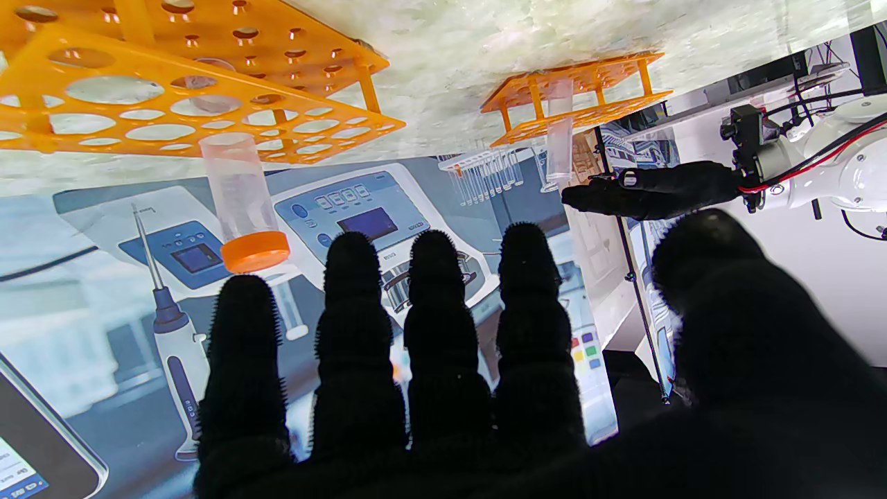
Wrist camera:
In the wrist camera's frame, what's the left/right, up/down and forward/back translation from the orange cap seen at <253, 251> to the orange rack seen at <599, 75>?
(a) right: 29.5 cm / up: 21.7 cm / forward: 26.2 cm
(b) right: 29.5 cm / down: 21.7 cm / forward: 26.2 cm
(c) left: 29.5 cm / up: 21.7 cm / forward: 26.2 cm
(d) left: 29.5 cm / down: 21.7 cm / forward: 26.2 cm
a
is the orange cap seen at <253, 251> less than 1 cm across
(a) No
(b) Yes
a
